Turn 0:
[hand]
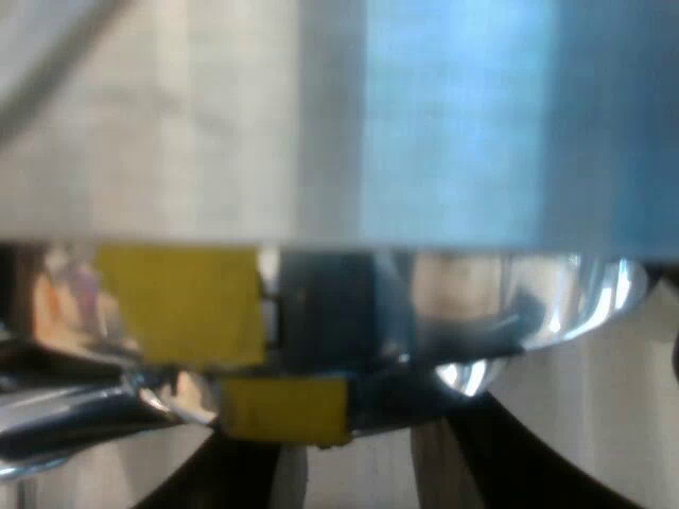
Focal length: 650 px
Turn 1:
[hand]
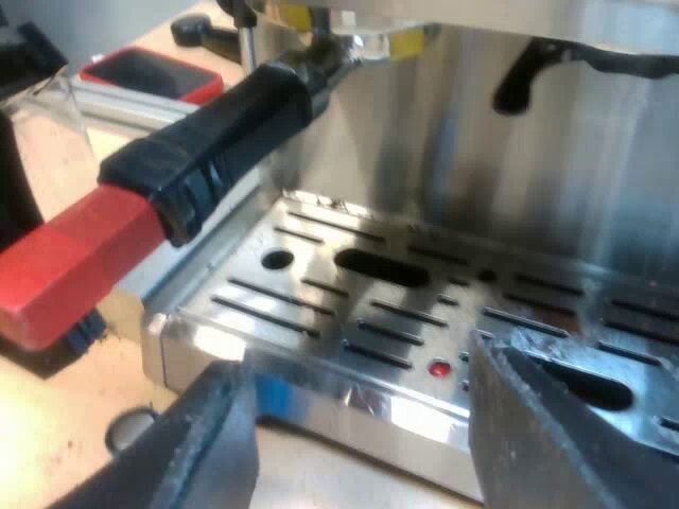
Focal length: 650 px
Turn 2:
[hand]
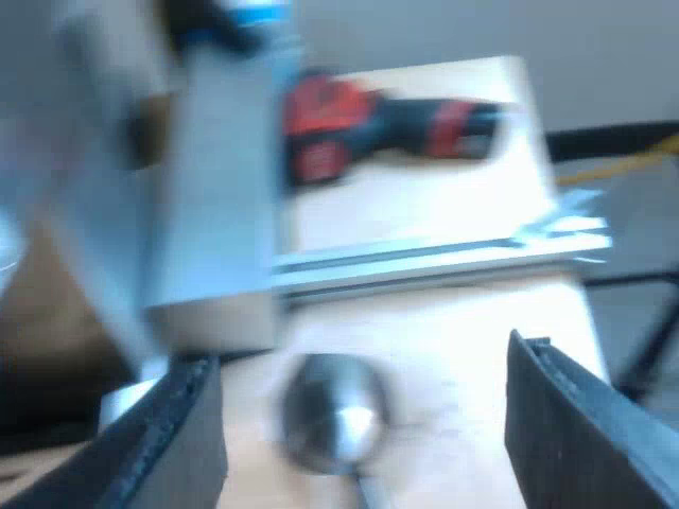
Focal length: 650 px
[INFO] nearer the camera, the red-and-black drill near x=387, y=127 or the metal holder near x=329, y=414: metal holder
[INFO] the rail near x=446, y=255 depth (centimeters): 48.9
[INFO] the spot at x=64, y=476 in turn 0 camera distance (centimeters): 31.8
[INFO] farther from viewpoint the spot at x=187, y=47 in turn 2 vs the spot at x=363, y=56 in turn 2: spot at x=363, y=56 in turn 2
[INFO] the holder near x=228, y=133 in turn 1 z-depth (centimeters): 20.7
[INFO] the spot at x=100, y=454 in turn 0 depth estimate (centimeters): 33.3
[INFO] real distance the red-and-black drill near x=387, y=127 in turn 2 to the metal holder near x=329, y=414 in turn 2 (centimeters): 29.8
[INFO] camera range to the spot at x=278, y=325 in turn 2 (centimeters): 47.1
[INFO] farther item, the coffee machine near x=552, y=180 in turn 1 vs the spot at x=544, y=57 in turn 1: coffee machine near x=552, y=180 in turn 1
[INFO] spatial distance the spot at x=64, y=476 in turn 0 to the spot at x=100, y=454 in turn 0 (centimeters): 2.0
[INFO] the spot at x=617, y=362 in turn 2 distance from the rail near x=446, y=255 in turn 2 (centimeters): 91.8
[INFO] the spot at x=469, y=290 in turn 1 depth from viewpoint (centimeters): 33.8
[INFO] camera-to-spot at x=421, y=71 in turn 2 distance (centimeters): 65.4
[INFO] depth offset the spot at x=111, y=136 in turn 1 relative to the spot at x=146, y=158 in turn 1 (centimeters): 38.6
